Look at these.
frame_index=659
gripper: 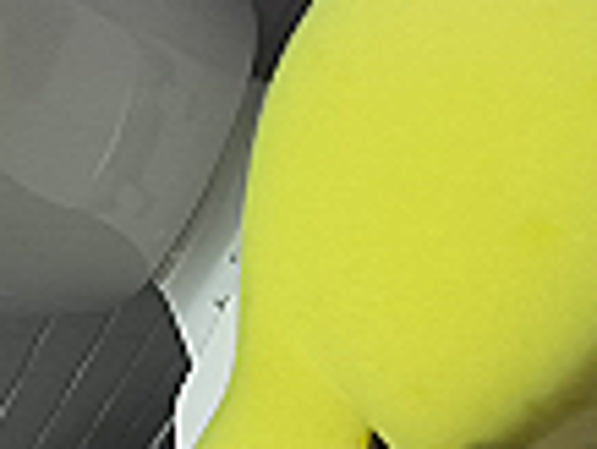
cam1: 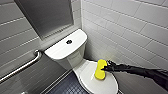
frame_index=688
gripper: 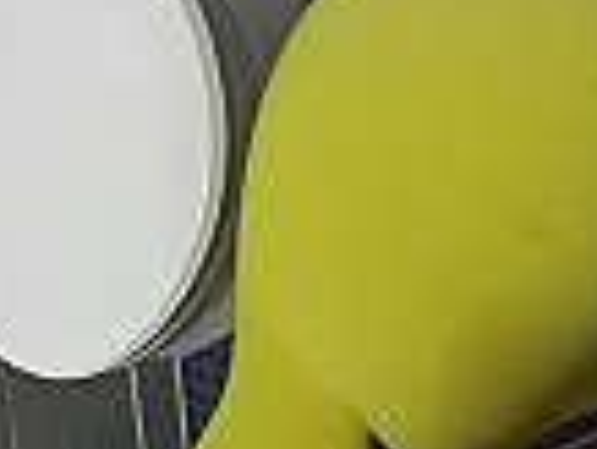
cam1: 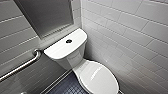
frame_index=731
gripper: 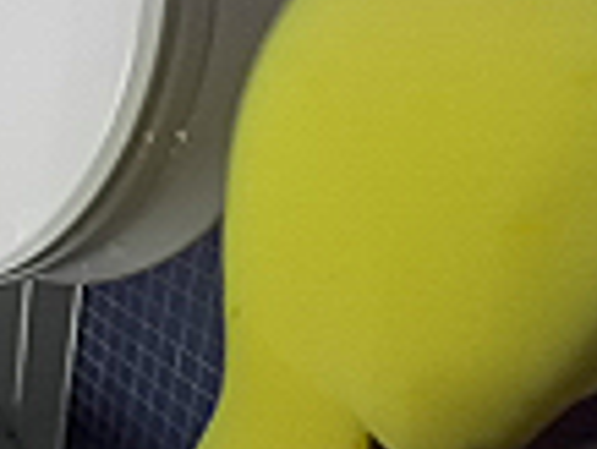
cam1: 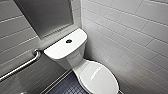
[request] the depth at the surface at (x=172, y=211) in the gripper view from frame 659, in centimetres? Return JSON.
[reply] {"value_cm": 41.0}
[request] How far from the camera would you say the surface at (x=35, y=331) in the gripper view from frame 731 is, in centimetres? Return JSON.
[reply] {"value_cm": 104.3}
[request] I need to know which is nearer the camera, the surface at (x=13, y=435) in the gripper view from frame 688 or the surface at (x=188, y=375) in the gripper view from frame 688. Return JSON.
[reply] {"value": "surface at (x=13, y=435) in the gripper view from frame 688"}
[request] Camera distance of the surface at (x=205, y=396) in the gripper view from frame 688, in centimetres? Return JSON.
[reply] {"value_cm": 108.2}
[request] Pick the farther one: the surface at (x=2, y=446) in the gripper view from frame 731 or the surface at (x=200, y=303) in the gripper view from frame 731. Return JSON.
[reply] {"value": "surface at (x=2, y=446) in the gripper view from frame 731"}
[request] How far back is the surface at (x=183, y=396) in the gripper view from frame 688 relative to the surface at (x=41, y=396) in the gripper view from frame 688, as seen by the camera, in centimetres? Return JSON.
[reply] {"value_cm": 21.1}
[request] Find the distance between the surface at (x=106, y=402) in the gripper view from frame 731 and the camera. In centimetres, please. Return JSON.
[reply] {"value_cm": 105.6}
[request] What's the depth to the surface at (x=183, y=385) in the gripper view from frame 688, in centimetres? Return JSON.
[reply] {"value_cm": 113.1}
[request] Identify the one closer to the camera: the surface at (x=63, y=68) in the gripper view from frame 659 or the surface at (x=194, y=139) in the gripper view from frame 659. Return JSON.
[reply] {"value": "surface at (x=63, y=68) in the gripper view from frame 659"}
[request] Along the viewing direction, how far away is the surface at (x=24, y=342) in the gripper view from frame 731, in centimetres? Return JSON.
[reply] {"value_cm": 103.4}
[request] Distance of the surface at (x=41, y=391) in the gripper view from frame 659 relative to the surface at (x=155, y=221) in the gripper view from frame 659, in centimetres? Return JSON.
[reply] {"value_cm": 51.6}
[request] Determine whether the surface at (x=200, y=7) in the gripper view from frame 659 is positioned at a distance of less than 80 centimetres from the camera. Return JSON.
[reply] {"value": true}
